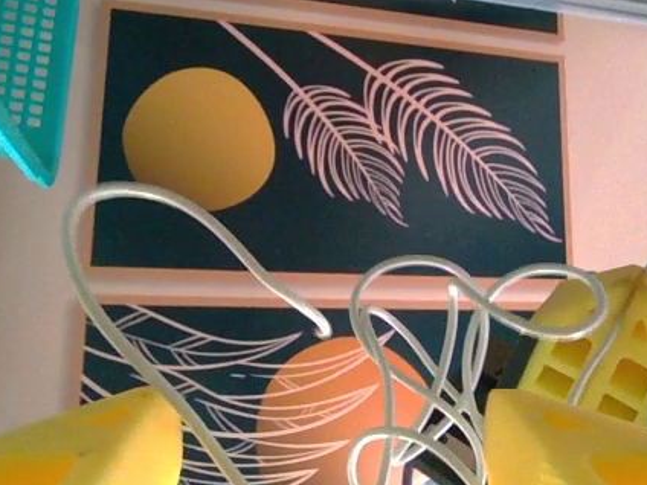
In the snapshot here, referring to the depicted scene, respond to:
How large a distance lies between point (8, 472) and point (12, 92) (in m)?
0.450

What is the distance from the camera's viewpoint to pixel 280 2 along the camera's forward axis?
2.467ft

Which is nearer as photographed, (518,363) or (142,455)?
(142,455)

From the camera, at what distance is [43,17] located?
1.532 feet

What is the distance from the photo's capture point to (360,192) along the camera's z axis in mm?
762

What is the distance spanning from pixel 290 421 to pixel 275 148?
1.071 feet

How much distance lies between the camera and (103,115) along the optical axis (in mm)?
691

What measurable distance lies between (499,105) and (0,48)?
61.3cm

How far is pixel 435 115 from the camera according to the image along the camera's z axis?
0.793 meters

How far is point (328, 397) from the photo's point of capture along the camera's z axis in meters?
0.736

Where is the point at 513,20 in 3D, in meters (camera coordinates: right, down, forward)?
(0.269, -0.313, 0.830)

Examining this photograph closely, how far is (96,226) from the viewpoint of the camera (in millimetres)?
681

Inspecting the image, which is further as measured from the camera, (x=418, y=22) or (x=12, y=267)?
(x=418, y=22)

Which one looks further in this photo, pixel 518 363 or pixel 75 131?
pixel 75 131

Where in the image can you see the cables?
(438,397)

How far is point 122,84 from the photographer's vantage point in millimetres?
699

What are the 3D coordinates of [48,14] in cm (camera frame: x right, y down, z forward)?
(-22.1, -18.3, 46.8)

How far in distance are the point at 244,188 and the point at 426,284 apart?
0.850 feet
